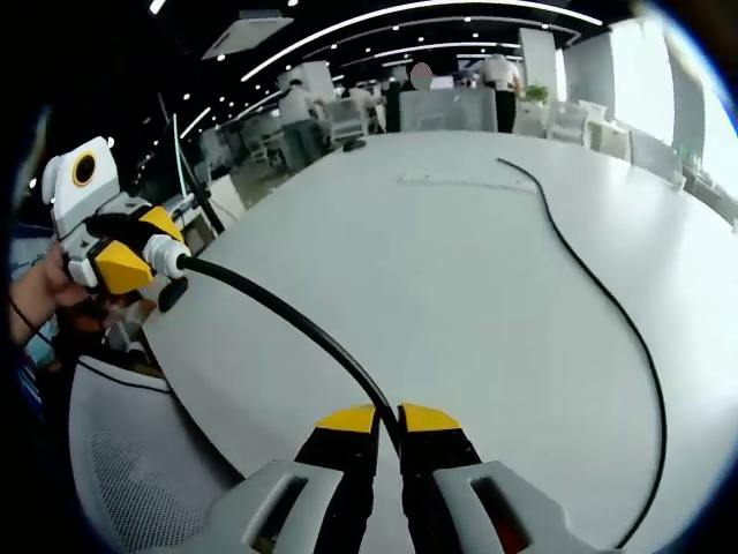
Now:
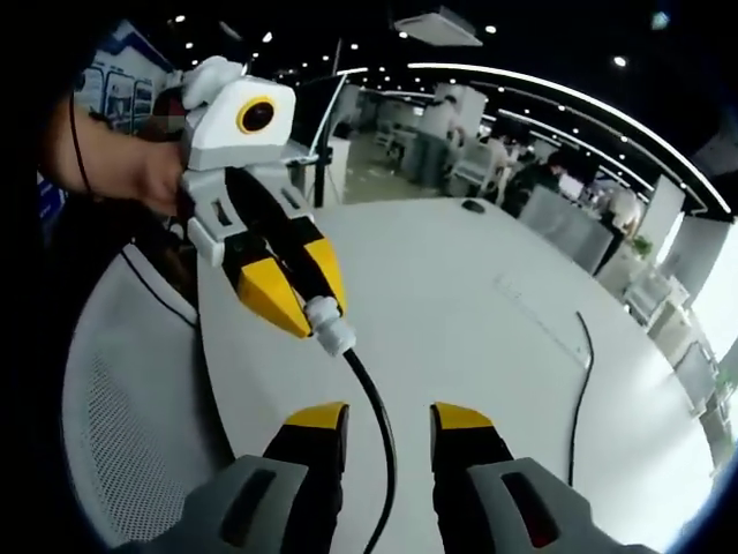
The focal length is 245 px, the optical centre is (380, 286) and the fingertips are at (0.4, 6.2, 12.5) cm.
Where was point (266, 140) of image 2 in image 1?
[101, 180]
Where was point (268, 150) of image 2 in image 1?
[106, 188]
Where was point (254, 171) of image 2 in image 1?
[104, 210]
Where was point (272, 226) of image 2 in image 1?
[118, 228]
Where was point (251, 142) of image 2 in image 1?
[92, 189]
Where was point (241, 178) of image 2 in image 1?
[97, 219]
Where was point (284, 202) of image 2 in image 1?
[125, 209]
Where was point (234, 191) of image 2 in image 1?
[92, 228]
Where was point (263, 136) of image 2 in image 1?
[97, 179]
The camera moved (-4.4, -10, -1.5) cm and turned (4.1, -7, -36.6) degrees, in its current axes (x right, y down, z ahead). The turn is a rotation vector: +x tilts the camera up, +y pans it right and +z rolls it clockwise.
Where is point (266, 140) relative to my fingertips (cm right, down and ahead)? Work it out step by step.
Match in image 1: (101, 180)
Lens distortion: too large to triangulate
Depth by eye ≈ 13.9 cm
Right of the camera ≈ -8.2 cm
Down from the camera ≈ -10.5 cm
From the fingertips = (right, down, depth) - fingertips = (-8.2, -10.5, 13.9) - (0.4, 6.2, 12.5) = (-8.6, -16.7, 1.4) cm
Between the fingers? no
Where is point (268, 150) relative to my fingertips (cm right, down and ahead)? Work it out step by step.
Match in image 1: (106, 188)
Lens distortion: too large to triangulate
Depth by eye ≈ 14.8 cm
Right of the camera ≈ -8.4 cm
Down from the camera ≈ -10.2 cm
From the fingertips = (right, down, depth) - fingertips = (-8.4, -10.2, 14.8) - (0.4, 6.2, 12.5) = (-8.8, -16.4, 2.3) cm
Between the fingers? no
